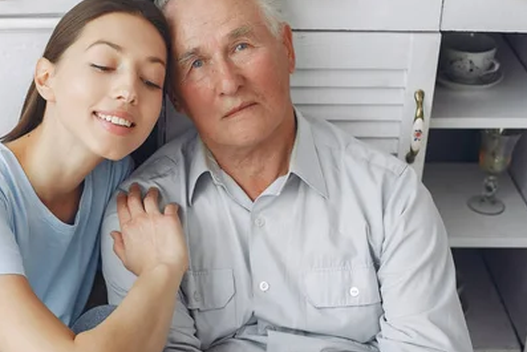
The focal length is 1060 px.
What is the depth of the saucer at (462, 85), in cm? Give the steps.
Endpoints: (436, 82), (502, 78)
Physical span ≈ 14.1 cm
Span in the image = √((502 − 436)² + (82 − 78)²) = 66 px
Depth = focal length × physical span / span in the image = 1060 × 14.1 / 66 = 226.5 cm
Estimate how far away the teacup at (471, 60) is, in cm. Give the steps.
Endpoints: (438, 63), (497, 63)
Physical span ≈ 12.6 cm
Span in the image = 497 − 438 = 59 px
Depth = focal length × physical span / span in the image = 1060 × 12.6 / 59 = 226.4 cm
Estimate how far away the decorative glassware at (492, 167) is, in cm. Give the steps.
Endpoints: (503, 129), (486, 215)
Physical span ≈ 19.6 cm
Span in the image = √((503 − 486)² + (215 − 129)²) = 88 px
Depth = focal length × physical span / span in the image = 1060 × 19.6 / 88 = 236.1 cm
